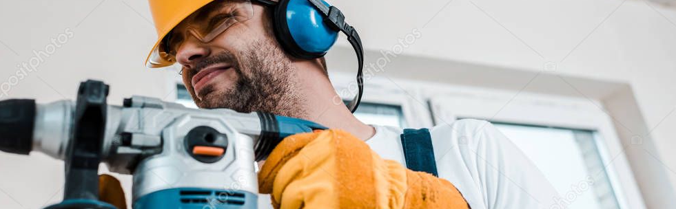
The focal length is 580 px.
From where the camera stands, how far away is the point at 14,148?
573 millimetres

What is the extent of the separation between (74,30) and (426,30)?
114 centimetres

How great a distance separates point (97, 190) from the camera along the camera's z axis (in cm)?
55

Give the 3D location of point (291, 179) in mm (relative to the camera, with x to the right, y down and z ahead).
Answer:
(-52, 85, 655)

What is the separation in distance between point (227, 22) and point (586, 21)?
1758 mm

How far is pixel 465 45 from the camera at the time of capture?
2089 mm

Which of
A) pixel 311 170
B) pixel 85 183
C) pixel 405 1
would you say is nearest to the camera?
pixel 85 183

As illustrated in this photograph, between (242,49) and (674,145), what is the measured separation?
1.82 meters

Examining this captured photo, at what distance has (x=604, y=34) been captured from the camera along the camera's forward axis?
2406 millimetres

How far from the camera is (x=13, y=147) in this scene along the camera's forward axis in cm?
57

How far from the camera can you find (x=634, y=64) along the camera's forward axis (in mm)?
2373

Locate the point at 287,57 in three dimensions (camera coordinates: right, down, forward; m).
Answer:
(-0.11, -0.10, 1.23)

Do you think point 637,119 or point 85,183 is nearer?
point 85,183

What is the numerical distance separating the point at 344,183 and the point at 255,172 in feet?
0.37

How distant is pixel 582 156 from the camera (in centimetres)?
223

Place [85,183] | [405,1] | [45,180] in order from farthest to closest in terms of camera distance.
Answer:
1. [405,1]
2. [45,180]
3. [85,183]

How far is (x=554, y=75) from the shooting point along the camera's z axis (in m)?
2.21

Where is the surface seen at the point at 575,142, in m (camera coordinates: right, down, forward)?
(0.93, 0.15, 2.26)

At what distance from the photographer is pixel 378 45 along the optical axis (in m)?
1.91

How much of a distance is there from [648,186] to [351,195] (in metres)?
1.95

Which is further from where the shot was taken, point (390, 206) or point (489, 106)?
point (489, 106)

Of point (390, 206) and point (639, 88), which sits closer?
point (390, 206)

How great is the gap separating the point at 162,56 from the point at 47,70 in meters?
0.32
